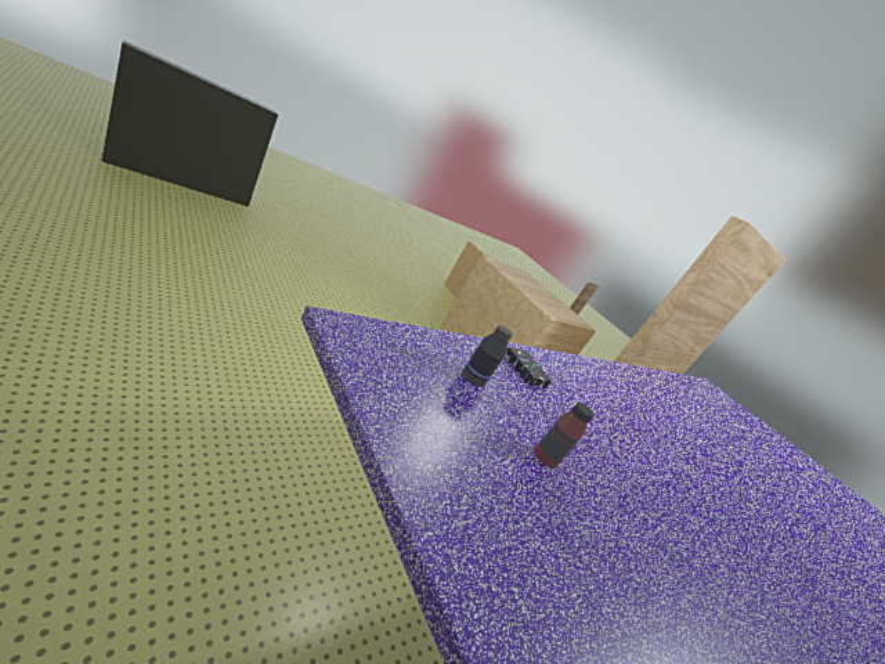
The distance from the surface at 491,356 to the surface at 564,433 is 174 mm.
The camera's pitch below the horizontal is 23°.
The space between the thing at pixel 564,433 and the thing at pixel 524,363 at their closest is 193 mm.
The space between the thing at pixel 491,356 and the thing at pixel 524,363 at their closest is 124 mm.
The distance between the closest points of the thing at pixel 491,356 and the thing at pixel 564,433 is 139 mm.
